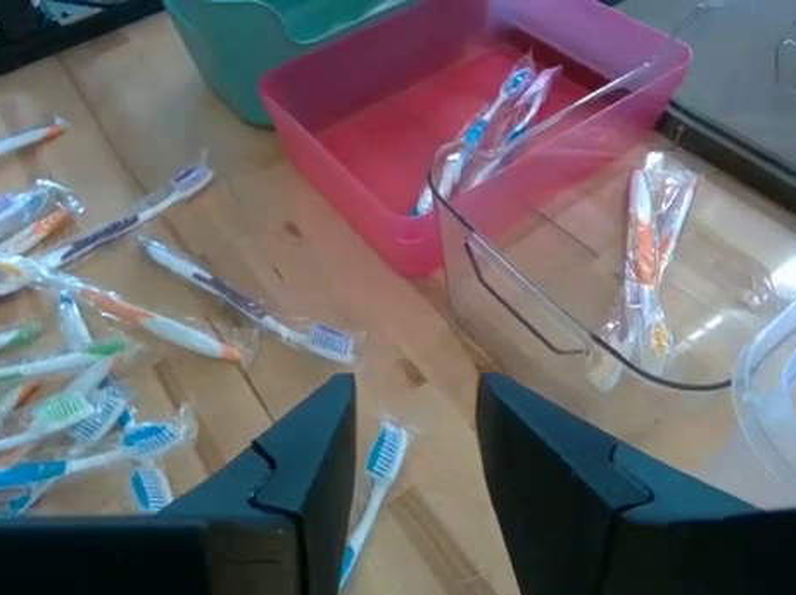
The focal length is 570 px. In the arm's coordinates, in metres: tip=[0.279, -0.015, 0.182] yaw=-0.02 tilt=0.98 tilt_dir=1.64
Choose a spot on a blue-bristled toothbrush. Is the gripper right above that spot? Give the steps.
Blue-bristled toothbrush: pixel (391, 445)
Spot straight below the gripper: (453, 581)
Gap right in the image ≈ -0.028 m
Gap up in the image ≈ 0.063 m
Image right, in the arm's axes = (cos(yaw), sin(yaw)) = (cos(-0.02), sin(-0.02)) = (1.000, -0.020)
Image up, in the arm's axes = (-sin(yaw), cos(yaw)) = (0.020, 1.000)
Move = gap right × image right + gap up × image up = -0.028 × (1.000, -0.020) + 0.063 × (0.020, 1.000) = (-0.027, 0.064) m
New position = tip + move = (0.279, -0.015) + (-0.027, 0.064) = (0.252, 0.049) m
Length of the move = √((-0.027)² + 0.064²) = 0.069 m
Lined up (within 0.02 m)? 0.069 ≥ 0.02, so no
